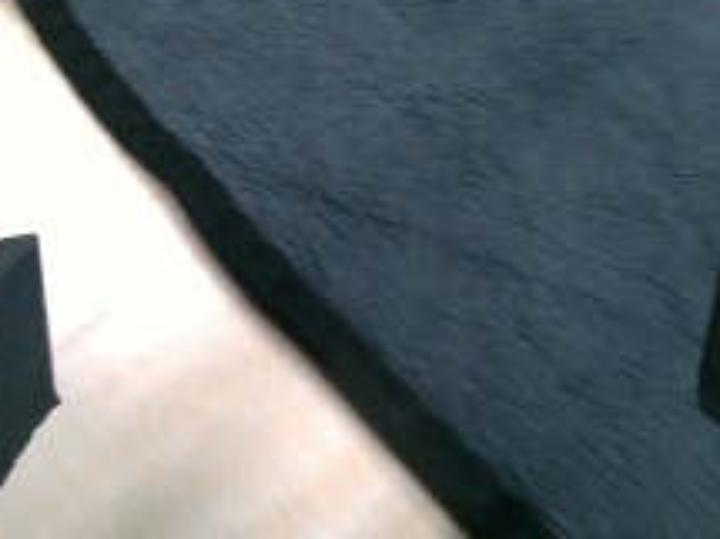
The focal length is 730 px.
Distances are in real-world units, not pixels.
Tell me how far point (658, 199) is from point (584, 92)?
0.035 m

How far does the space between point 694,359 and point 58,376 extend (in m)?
0.126

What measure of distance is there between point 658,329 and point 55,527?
0.122 m

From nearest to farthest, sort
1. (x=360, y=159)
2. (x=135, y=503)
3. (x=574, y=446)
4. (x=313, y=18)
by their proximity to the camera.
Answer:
1. (x=135, y=503)
2. (x=574, y=446)
3. (x=360, y=159)
4. (x=313, y=18)

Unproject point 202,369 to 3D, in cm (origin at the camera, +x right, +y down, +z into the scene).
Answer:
(-2.9, 1.8, 13.4)

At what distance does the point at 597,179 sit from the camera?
176mm

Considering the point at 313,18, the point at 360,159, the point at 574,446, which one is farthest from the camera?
the point at 313,18

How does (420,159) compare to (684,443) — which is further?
(420,159)

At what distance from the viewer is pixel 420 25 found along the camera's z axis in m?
0.191

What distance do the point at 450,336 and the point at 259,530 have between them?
0.052 metres

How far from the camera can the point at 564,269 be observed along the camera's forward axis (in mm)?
161

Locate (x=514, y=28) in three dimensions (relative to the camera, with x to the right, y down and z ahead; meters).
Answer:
(0.042, -0.066, 0.197)

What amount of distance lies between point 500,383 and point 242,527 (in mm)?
56

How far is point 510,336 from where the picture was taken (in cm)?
15.0

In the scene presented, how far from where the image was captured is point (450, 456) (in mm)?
136

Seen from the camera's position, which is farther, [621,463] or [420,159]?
[420,159]

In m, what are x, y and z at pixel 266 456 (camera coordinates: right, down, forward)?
(-0.017, 0.033, 0.129)

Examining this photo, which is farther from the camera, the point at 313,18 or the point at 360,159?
the point at 313,18

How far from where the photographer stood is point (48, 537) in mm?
116

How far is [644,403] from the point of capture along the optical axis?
5.85 inches

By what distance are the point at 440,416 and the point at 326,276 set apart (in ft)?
0.116

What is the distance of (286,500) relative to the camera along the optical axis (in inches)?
4.97

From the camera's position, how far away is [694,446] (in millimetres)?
146
